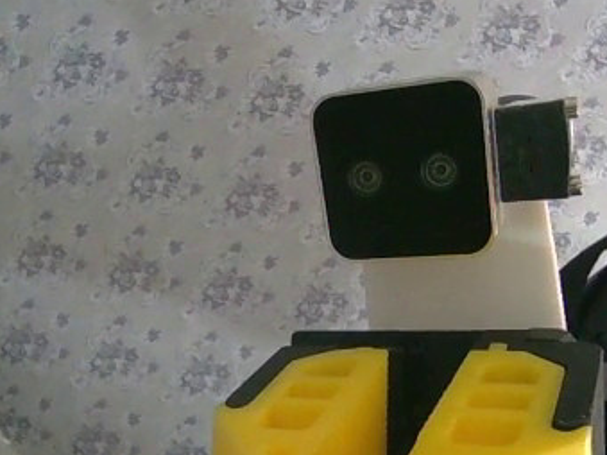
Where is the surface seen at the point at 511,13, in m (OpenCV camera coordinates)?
(0.167, -0.171, 0.580)

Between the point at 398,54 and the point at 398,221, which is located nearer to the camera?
the point at 398,221

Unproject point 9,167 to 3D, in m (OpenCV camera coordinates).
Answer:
(-0.257, -0.052, 0.616)

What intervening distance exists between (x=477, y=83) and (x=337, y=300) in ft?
1.537

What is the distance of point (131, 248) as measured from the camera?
0.618 meters

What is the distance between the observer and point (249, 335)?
0.622 metres

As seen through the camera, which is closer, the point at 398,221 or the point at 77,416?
the point at 398,221

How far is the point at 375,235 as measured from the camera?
0.550 feet

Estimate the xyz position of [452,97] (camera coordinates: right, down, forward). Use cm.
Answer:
(3.2, -2.8, 15.7)

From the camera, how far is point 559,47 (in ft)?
1.902

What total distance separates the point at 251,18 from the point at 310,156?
0.122 metres

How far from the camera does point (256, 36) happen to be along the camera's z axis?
1.953 feet

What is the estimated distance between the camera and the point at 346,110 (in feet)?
0.526

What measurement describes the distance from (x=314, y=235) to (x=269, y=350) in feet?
0.362

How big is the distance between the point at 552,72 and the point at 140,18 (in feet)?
1.120

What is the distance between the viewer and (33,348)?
2.077 ft

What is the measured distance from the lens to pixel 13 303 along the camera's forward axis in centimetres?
63.0

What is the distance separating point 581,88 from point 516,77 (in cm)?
5.3

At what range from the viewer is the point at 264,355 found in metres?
0.623

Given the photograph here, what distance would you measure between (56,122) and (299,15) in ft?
0.743
